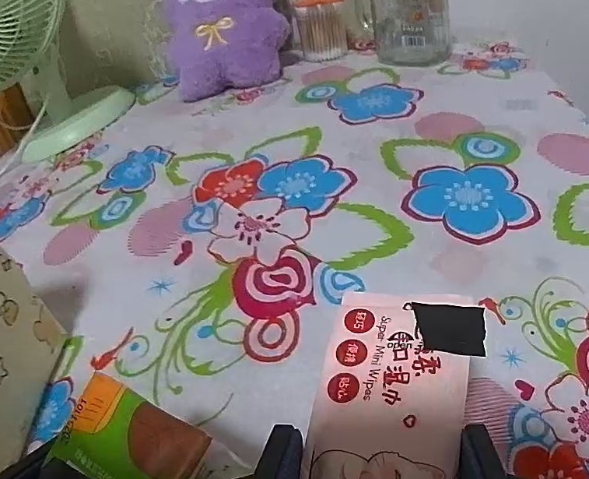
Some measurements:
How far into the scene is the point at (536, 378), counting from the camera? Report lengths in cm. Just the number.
17.1
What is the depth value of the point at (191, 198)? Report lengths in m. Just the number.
0.346
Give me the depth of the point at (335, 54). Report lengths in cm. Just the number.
55.3
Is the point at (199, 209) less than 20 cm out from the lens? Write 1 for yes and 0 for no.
0
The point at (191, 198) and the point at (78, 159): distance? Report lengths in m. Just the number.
0.230
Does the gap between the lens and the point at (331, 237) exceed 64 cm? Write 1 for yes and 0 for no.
0
